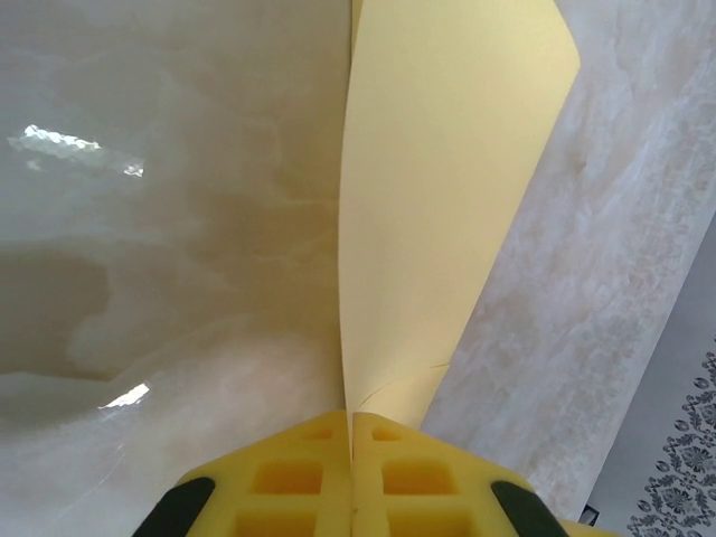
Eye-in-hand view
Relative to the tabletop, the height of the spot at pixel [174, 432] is 0.0 cm.
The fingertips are 3.3 cm off the tabletop.
